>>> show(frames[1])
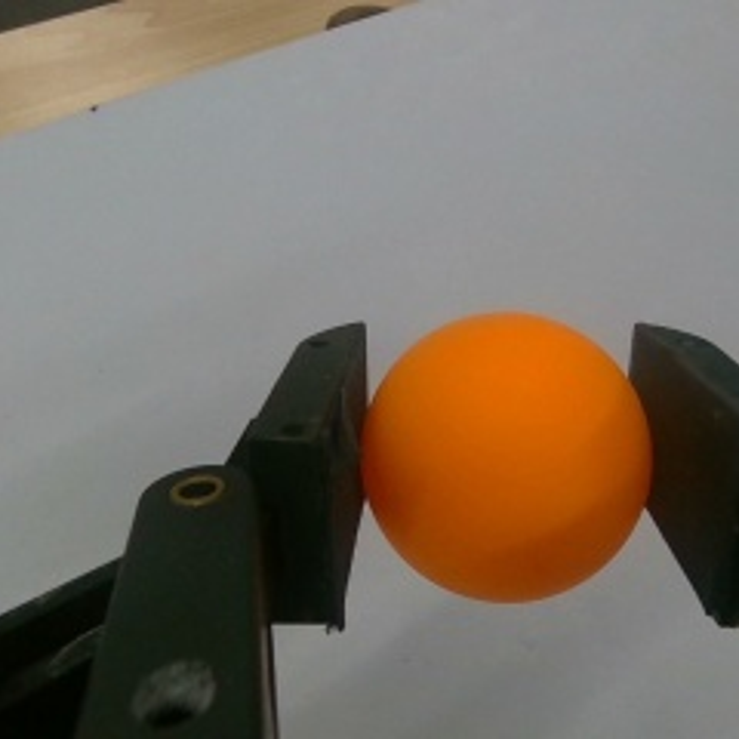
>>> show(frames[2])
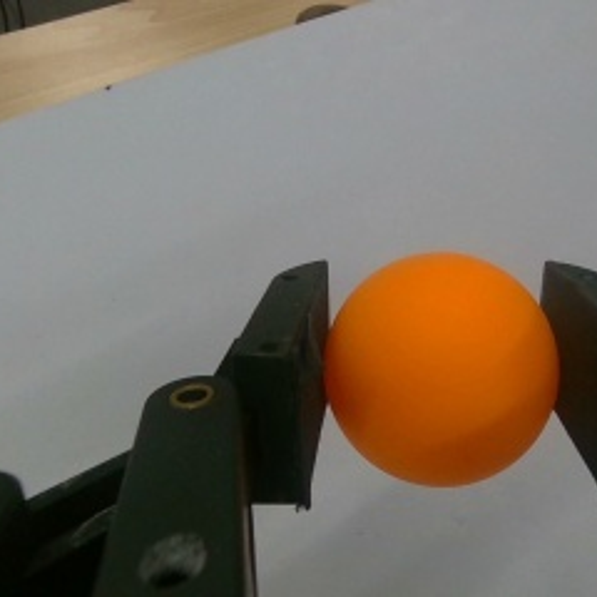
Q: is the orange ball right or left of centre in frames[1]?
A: right
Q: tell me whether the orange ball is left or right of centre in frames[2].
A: right
